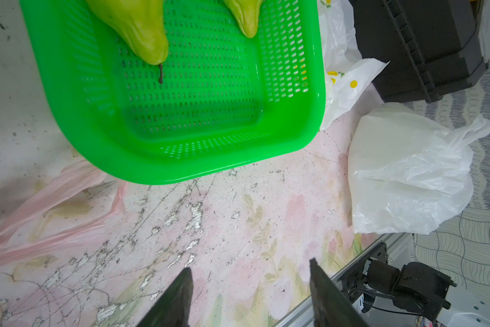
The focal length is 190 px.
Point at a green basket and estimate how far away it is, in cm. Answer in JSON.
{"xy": [235, 108], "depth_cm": 29.0}
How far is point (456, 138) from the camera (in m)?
0.327
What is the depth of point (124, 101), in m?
0.216
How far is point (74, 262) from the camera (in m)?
0.200
